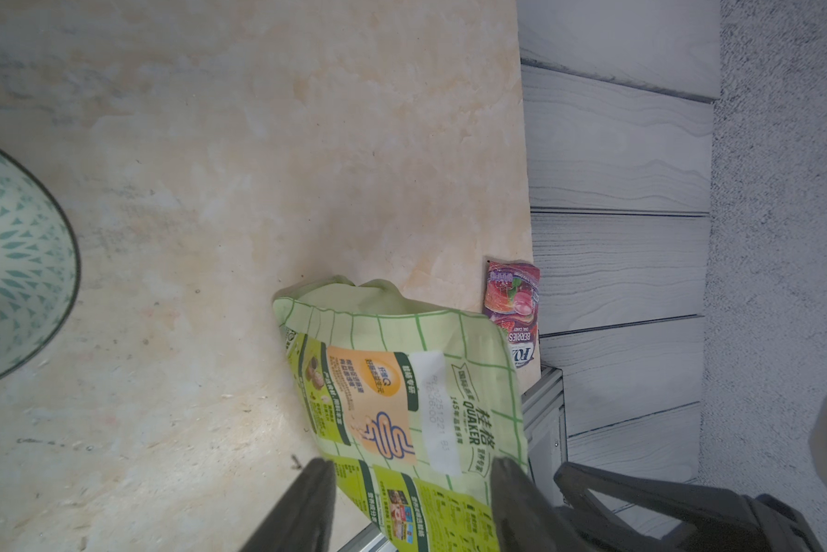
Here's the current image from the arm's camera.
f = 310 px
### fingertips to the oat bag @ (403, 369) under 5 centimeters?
No.

